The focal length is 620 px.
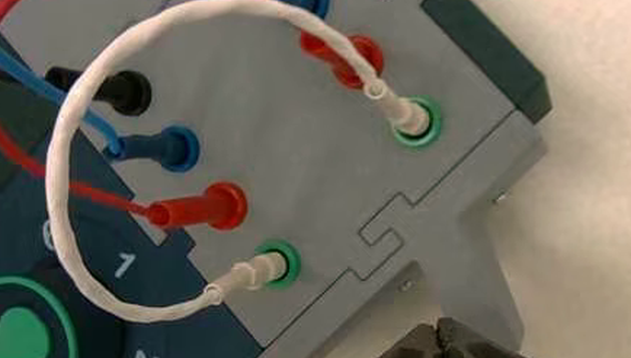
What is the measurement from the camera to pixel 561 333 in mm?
221

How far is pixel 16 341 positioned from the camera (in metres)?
0.213

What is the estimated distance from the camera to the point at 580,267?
0.218 m

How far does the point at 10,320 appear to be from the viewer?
0.701ft

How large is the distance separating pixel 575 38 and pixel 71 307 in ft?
0.637

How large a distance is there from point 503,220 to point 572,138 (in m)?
0.039

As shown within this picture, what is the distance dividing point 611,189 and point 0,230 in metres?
0.216

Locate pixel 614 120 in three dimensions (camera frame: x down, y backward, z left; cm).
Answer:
(-2.2, -21.3, -10.7)

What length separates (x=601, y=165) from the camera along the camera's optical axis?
8.45 inches

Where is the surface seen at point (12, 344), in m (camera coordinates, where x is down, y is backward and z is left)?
(0.055, -0.213, 0.099)

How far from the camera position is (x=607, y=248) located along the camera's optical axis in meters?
0.214

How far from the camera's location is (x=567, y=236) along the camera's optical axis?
0.220 m

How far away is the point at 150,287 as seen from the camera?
0.203m

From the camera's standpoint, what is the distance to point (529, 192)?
22.5cm

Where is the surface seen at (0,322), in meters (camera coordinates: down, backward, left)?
(0.048, -0.215, 0.103)

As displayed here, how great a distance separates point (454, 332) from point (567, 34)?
143 millimetres
